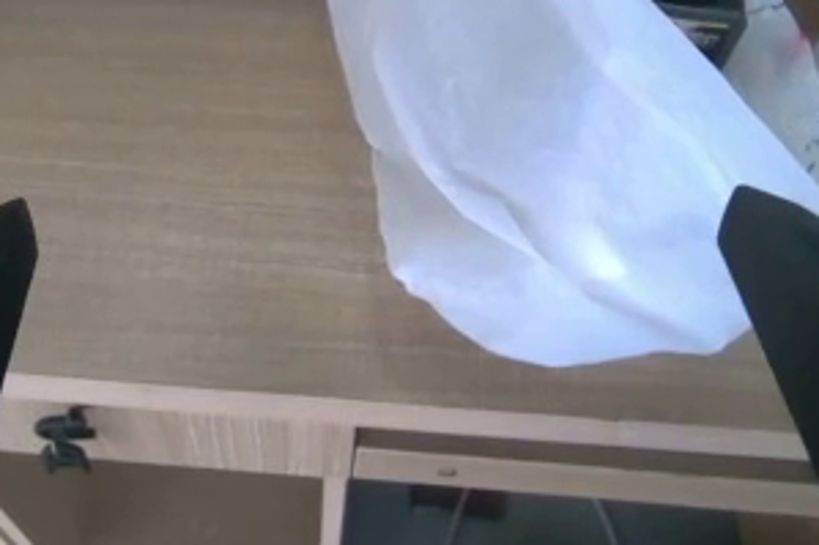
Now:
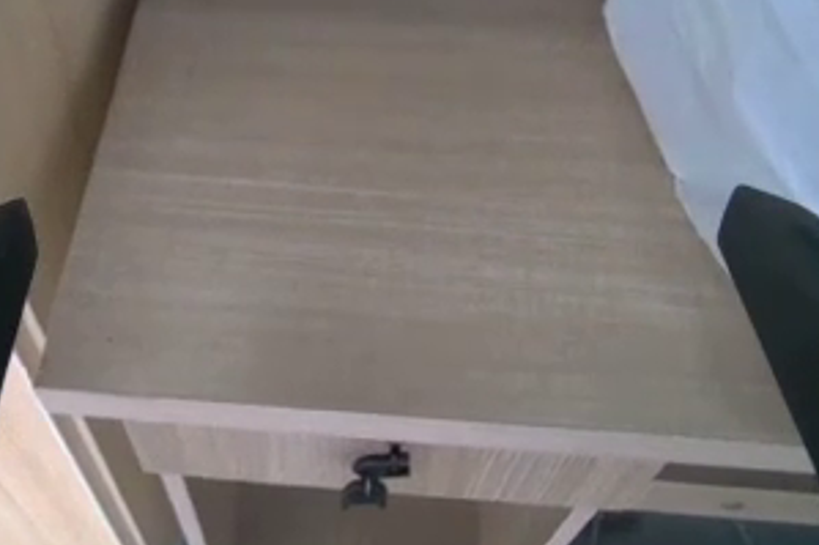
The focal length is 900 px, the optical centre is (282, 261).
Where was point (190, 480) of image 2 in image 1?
out of view
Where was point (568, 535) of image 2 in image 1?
[335, 507]
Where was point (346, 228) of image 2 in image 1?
[40, 197]
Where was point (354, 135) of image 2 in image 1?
[70, 110]
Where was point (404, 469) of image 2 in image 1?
[88, 431]
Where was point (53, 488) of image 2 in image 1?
out of view
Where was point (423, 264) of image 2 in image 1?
[107, 231]
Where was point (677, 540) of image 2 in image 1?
[540, 523]
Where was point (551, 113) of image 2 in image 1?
[268, 88]
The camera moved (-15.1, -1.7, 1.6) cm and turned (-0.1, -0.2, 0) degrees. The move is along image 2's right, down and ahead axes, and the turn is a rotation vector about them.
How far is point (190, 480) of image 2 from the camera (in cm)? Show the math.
Same point in image 1: out of view, so can't triangulate
Depth ≈ 58.5 cm
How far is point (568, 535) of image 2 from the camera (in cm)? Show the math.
Same point in image 1: (335, 507)
Lens distortion: small
Corrected for the turn = (335, 507) rotated by (0.1, 0.2, 0) degrees = (338, 505)
Parallax in x = 338 - 568 = -230 px
Pixels from centre = 338 - 282 = 56 px
Depth = (focal length · move right - pixels from centre · move ahead) / parallax = (900 · (-15.1) - 56 · 1.6) / (-230) = (-13590 - 89.6) / (-230) = -13679.6 / (-230) = 59.5 cm
